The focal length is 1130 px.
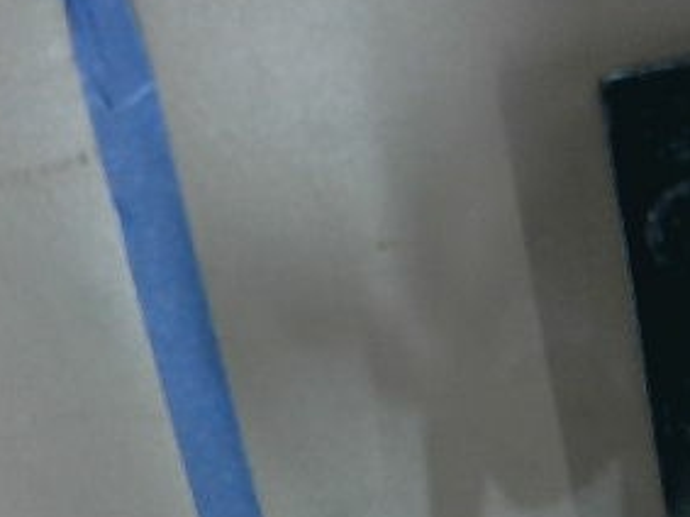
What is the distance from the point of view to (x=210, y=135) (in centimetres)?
15.9

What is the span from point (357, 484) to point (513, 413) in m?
0.027

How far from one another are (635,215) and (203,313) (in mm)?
64

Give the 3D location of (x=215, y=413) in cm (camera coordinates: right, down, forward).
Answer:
(-1.9, 2.3, 17.2)

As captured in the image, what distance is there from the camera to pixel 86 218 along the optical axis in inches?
6.47

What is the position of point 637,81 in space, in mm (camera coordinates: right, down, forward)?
(37, -22, 140)

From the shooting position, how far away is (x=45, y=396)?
0.174 m

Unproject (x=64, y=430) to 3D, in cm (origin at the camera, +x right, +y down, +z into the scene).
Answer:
(-4.2, 2.6, 17.5)

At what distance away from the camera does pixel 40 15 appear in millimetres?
156

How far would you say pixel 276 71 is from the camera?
155 mm

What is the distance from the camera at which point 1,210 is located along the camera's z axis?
0.165m

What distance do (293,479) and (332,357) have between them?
2.2 cm

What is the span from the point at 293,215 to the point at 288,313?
0.015 meters

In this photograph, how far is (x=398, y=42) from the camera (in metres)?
0.152

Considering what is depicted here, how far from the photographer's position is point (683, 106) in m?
0.140

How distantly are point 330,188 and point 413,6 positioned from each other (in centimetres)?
2.7

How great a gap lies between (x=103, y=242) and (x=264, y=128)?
2.9 centimetres

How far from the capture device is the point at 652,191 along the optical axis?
14.4 centimetres
